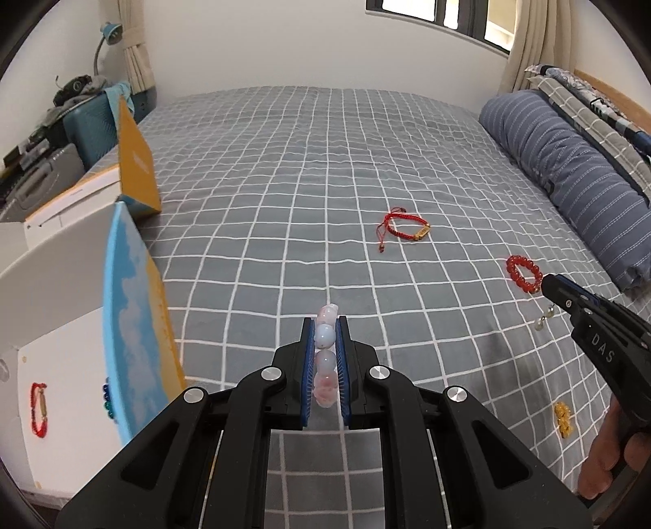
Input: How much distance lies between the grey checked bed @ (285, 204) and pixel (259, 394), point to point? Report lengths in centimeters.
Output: about 33.7 centimeters
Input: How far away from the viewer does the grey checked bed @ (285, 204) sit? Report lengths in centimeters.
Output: about 37.1 centimeters
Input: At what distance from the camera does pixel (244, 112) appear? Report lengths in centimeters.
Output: about 69.9 centimeters
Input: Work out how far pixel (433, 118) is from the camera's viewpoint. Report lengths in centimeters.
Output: about 73.9 centimeters
